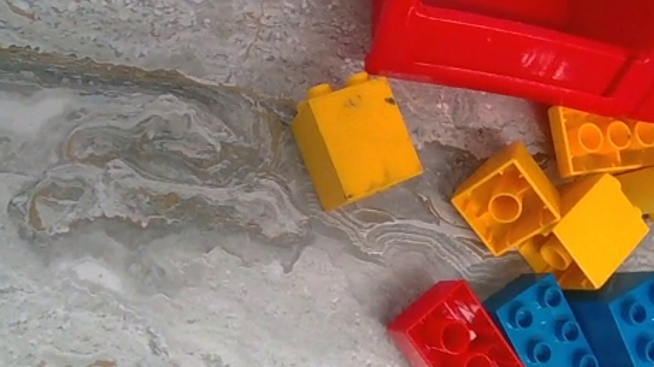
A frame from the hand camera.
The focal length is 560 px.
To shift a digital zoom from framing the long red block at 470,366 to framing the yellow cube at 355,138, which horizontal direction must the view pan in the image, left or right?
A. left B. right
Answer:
A
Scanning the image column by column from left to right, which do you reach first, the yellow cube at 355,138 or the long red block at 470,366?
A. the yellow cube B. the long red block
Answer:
A
